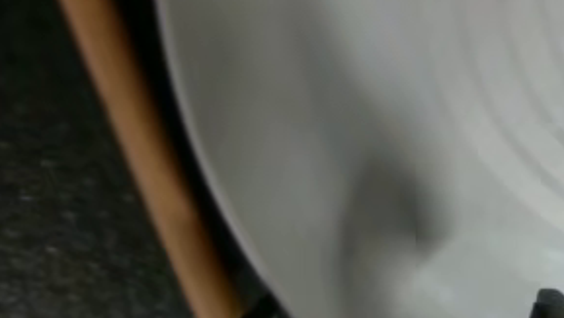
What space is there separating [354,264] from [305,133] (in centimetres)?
2.4

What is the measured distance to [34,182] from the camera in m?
0.113

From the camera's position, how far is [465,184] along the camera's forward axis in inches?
4.29

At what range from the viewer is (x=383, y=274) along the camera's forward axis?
4.35 inches

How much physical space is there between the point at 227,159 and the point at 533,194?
54 mm

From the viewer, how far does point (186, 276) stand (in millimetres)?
113

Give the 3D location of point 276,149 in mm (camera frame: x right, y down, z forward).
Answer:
(-1, -2, 101)

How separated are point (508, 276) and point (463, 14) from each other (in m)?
0.048

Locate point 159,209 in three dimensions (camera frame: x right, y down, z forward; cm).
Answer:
(-1.9, 0.8, 10.9)

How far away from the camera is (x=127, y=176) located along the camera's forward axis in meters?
0.112

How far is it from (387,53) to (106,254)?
5.8 cm

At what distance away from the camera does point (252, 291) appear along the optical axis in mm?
117

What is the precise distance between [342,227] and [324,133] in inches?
0.63

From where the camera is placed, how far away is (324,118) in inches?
4.09

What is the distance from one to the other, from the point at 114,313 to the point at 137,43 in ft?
0.153

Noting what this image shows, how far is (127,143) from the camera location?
0.105 metres

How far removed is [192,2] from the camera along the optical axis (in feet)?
0.306

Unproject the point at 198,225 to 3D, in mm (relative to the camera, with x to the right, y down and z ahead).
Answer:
(-13, 11, 111)
